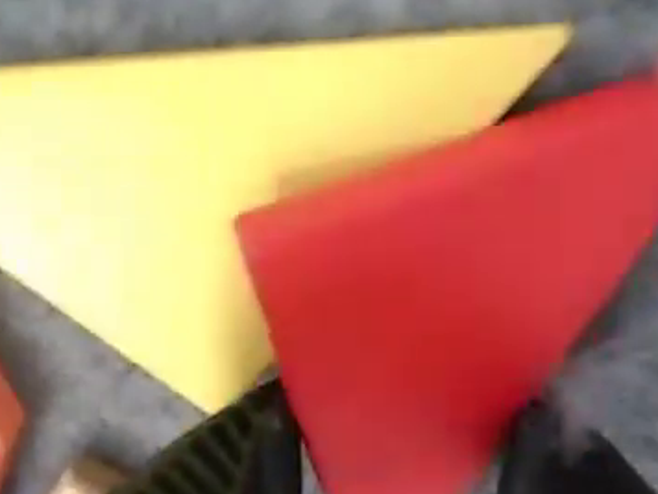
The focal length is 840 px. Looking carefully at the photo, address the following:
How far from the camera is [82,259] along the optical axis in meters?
0.112

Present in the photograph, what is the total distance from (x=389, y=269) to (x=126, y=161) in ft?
0.120

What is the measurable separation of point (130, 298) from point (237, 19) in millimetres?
40

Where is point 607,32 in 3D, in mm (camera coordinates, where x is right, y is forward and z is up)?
(35, 106, 27)

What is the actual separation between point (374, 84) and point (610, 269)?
4.0 cm

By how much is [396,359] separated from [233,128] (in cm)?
3.6

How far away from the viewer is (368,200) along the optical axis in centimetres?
9.8

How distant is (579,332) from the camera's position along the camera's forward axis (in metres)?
0.117

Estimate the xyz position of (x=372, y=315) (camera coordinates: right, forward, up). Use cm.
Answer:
(0.5, 10.5, -0.9)

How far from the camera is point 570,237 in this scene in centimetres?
10.8

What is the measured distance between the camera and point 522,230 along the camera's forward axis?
4.14 inches

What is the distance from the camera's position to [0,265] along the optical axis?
0.112 meters

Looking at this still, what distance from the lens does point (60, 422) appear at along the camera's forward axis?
0.126m

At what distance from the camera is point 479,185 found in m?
0.101

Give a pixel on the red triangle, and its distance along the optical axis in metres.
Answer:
[487,256], 0.106 metres
